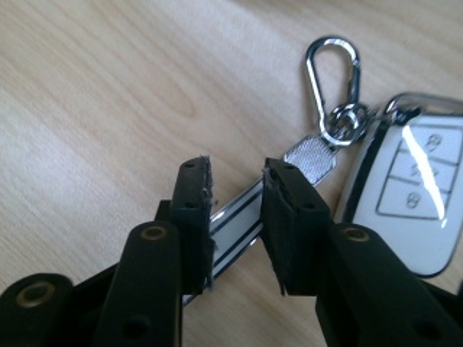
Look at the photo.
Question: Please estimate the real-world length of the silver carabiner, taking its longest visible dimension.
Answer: roughly 4.6 cm

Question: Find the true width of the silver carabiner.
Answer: roughly 1.8 cm

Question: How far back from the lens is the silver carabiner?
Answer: roughly 12.3 cm

